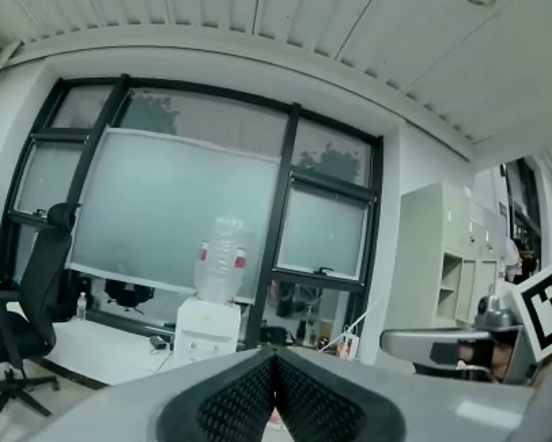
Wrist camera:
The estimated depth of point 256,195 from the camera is 168.4 cm.
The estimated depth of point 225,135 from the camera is 174.4 cm.
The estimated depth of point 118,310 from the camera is 135.3 cm.
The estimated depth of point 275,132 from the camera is 184.6 cm.
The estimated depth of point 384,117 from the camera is 176.7 cm.
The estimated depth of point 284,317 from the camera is 166.5 cm.
